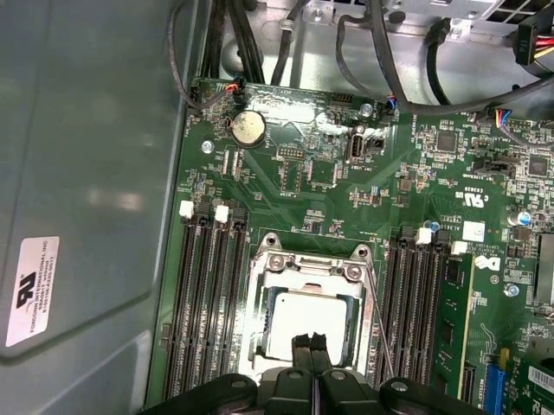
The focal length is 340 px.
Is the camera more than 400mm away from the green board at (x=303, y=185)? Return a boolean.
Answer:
False
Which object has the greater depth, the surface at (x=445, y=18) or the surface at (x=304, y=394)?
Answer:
surface at (x=445, y=18)
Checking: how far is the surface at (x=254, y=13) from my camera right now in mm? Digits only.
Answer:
233
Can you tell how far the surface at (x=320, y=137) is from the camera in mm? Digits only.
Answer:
211
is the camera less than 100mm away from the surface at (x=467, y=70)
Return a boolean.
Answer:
False
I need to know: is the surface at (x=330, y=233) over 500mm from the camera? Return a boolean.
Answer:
False
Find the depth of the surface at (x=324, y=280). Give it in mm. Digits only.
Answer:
200
